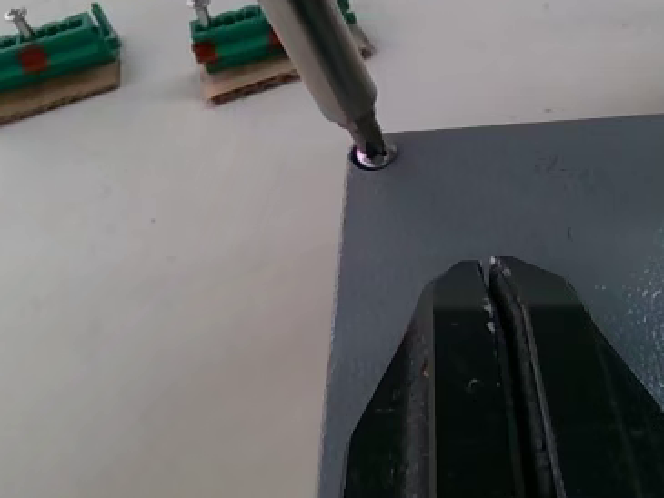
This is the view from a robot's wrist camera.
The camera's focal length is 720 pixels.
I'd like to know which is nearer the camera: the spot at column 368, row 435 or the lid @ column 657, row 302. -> the spot at column 368, row 435
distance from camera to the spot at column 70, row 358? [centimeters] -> approx. 17.9 cm
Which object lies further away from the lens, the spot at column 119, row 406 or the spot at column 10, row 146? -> the spot at column 10, row 146
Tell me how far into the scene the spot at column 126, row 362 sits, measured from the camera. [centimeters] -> approx. 17.5 cm
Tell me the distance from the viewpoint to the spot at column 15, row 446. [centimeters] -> approx. 16.8 cm
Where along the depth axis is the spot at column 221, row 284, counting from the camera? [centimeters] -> approx. 18.2 cm
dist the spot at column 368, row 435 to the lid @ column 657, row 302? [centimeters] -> approx. 5.5 cm
